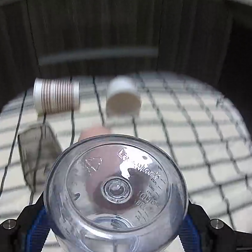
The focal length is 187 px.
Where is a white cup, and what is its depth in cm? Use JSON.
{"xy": [123, 97], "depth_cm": 34.2}
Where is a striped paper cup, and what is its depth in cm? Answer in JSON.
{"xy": [56, 96], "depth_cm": 36.2}
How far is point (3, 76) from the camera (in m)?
0.807
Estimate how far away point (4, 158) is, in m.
0.305
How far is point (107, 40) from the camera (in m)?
0.777
